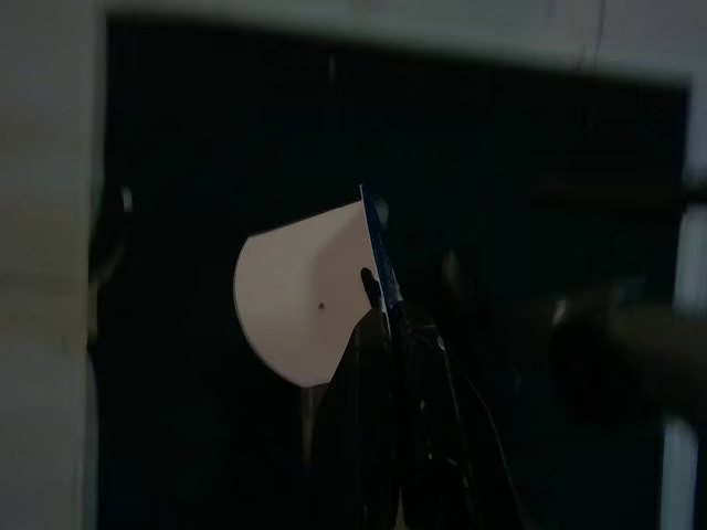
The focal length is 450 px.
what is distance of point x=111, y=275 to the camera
48.2 cm
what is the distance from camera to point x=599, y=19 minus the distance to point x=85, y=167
11.9 cm
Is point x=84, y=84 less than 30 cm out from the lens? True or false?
False
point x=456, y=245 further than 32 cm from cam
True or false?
True
